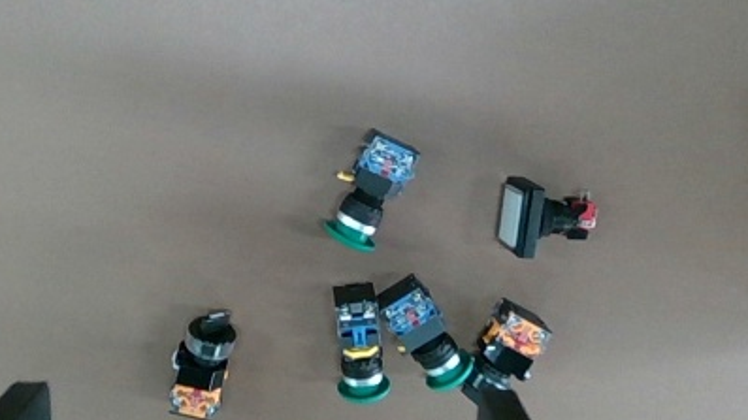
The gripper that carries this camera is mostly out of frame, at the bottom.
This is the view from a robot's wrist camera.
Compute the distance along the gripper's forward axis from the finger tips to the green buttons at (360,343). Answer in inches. 12.8 inches.
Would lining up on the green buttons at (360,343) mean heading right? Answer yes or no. Yes.
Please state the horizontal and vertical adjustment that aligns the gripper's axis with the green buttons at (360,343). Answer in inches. 1.7 inches to the right, 4.7 inches down.
